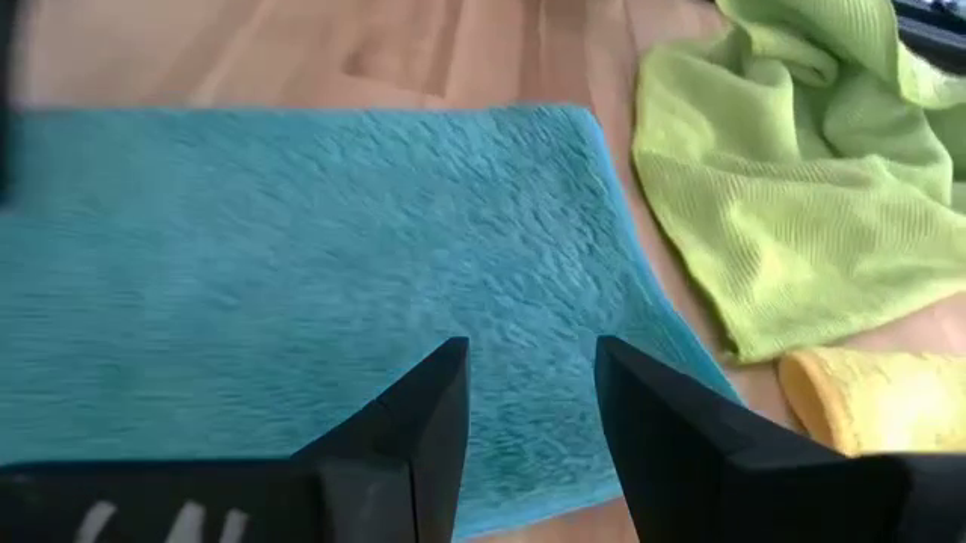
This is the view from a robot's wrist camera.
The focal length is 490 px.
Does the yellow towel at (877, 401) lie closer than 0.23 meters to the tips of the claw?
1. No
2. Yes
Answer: 2
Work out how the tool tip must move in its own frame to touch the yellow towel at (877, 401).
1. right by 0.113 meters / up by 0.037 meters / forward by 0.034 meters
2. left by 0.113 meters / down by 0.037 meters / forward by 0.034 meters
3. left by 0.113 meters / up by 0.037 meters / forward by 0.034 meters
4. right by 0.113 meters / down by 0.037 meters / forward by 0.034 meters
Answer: 4
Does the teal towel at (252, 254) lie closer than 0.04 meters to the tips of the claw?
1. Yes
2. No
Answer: 2
